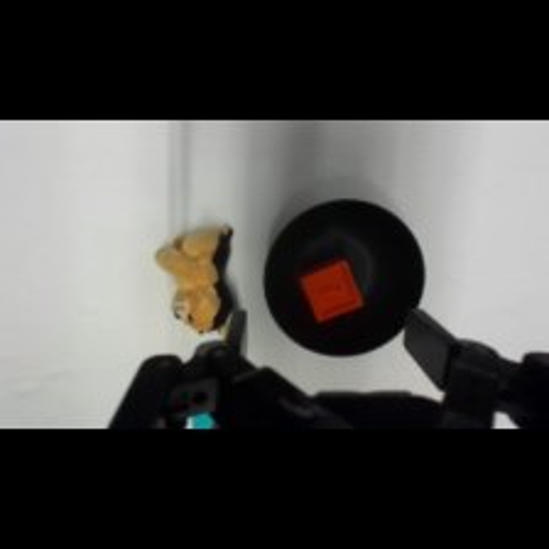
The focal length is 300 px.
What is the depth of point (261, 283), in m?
0.390
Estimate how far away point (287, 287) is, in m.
0.372
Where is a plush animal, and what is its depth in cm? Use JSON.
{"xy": [197, 261], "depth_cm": 32.7}
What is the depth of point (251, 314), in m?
0.397
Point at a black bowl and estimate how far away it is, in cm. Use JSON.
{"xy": [383, 258], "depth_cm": 36.4}
